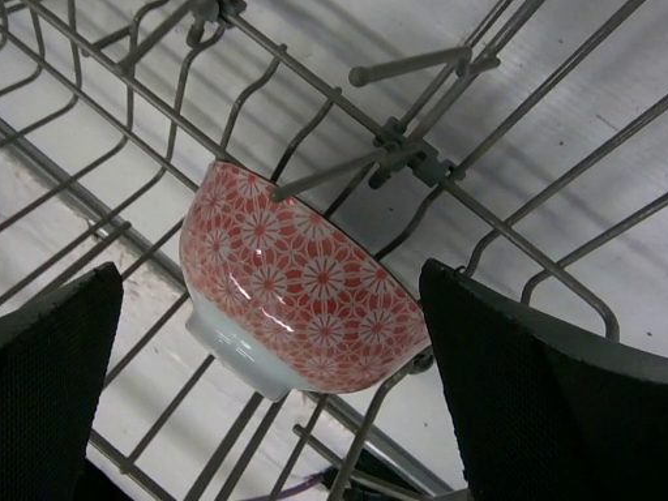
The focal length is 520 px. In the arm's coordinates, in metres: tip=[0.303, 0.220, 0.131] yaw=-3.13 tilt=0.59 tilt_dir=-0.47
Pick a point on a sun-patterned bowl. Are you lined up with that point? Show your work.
Sun-patterned bowl: pixel (296, 308)
Spot straight below the gripper: (382, 134)
Error right in the image ≈ 0.004 m
Error up in the image ≈ -0.027 m
Image right, in the arm's axes = (cos(yaw), sin(yaw)) = (cos(-3.13), sin(-3.13)) = (-1.000, -0.012)
Image up, in the arm's axes = (-sin(yaw), cos(yaw)) = (0.012, -1.000)
Move = error right × image right + error up × image up = 0.004 × (-1.000, -0.012) + (-0.027) × (0.012, -1.000) = (-0.004, 0.027) m
New position = tip + move = (0.303, 0.220) + (-0.004, 0.027) = (0.299, 0.247) m
Length of the move = √((-0.004)² + 0.027²) = 0.027 m
Lined up (within 0.02 m)? 0.027 ≥ 0.02, so no
